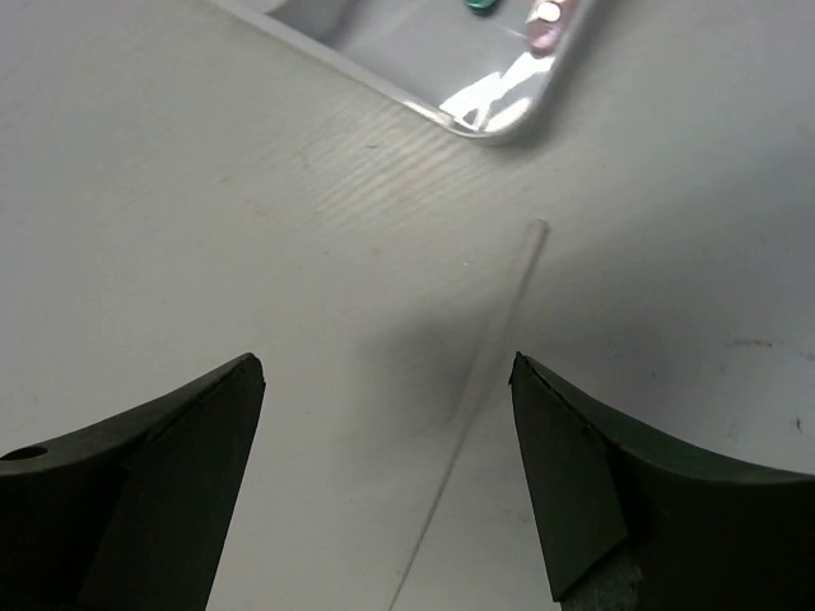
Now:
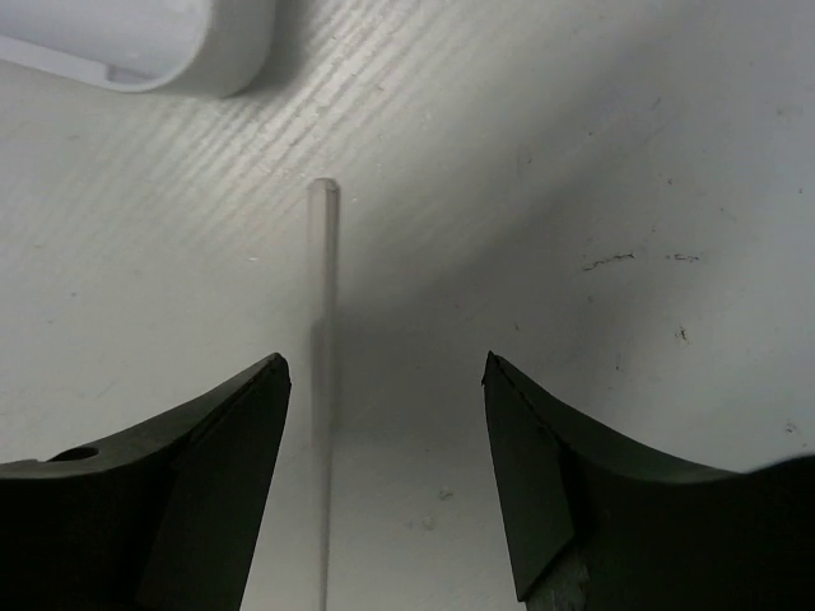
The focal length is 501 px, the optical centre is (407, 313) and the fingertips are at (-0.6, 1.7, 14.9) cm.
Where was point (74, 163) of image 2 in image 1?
[365, 163]
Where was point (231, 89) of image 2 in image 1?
[496, 142]
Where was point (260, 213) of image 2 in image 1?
[483, 232]
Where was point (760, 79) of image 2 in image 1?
out of view
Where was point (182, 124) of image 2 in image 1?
[451, 155]
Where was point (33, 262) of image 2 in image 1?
[308, 223]
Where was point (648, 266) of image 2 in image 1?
[781, 357]
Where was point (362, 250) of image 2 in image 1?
[551, 277]
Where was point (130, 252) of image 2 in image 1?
[377, 234]
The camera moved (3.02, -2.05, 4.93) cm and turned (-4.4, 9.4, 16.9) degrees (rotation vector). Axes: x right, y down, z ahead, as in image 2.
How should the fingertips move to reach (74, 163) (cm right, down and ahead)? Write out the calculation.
Same point in image 1: (365, 163)
Lens distortion: small
Corrected for the turn = (365, 163) rotated by (4.4, -9.4, -16.9) degrees = (228, 147)
Parallax in x = 228 - 74 = 154 px
Pixels from centre = 228 - 407 = -179 px
Depth = (focal length * move right - pixels from centre * move ahead) / parallax = (501 * 3.02 - (-179) * 4.93) / 154 = (1513.02 - (-882.47)) / 154 = 2395.49 / 154 = 15.6 cm
Right of the camera ~ -10.6 cm
Down from the camera ~ -4.7 cm
Offset = (right, down, depth) - fingertips = (-10.6, -4.7, 15.6) - (-0.6, 1.7, 14.9) = (-10.0, -6.4, 0.7) cm
Would closing now pinch that exact spot? no
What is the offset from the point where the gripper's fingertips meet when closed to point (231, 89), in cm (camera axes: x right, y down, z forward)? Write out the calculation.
Same point in image 1: (496, 142)
Lens distortion: small
Corrected for the turn = (496, 142) rotated by (4.4, -9.4, -16.9) degrees = (355, 93)
Parallax in x = 355 - 231 = 124 px
Pixels from centre = 355 - 407 = -52 px
Depth = (focal length * move right - pixels from centre * move ahead) / parallax = (501 * 3.02 - (-52) * 4.93) / 124 = (1513.02 - (-256.36)) / 124 = 1769.38 / 124 = 14.3 cm
Right of the camera = (x - centre x) * depth / focal length = (231 - 407) * 14.3 / 501 = -5.0 cm
Down from the camera = (y - centre y) * depth / focal length = (89 - 313) * 14.3 / 501 = -6.4 cm
Offset = (right, down, depth) - fingertips = (-5.0, -6.4, 14.3) - (-0.6, 1.7, 14.9) = (-4.4, -8.1, -0.6) cm
Would closing now pinch that exact spot? no
